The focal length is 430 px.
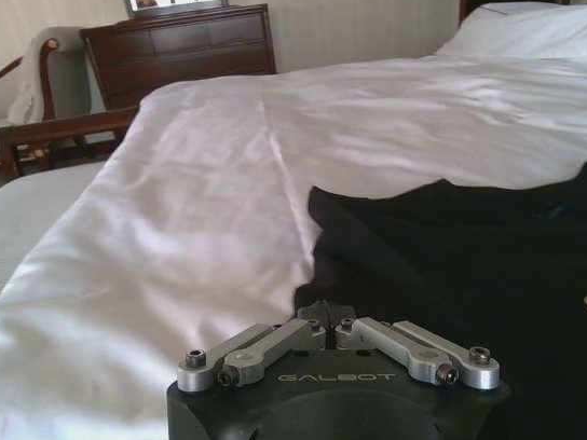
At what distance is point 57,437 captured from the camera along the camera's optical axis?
22.3cm

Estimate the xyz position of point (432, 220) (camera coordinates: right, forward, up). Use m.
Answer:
(0.126, 0.383, -0.001)

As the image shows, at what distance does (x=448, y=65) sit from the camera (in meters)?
1.126

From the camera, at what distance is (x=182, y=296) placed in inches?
12.86

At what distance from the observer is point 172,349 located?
0.858 ft

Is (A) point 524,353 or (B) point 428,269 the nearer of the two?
(A) point 524,353

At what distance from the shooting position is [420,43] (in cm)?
336.4

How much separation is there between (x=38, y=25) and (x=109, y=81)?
0.748 m

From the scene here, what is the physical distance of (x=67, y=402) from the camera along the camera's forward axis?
0.790ft

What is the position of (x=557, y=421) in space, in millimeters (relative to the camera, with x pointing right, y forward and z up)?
(119, 190, -91)

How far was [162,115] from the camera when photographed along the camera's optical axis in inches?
40.36

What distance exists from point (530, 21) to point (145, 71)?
2.312m

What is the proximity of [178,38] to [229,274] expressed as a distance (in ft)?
8.895

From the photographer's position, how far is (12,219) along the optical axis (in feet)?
3.303

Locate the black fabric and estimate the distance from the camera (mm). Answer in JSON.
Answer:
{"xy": [473, 263], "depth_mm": 301}

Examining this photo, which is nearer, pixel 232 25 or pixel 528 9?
pixel 528 9

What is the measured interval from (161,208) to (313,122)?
1.193ft

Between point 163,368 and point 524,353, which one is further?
point 163,368
